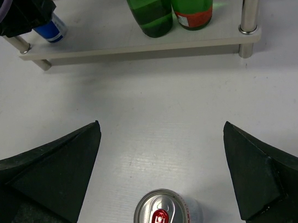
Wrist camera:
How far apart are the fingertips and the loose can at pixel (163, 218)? The loose can at pixel (163, 218) is 9.7cm away.
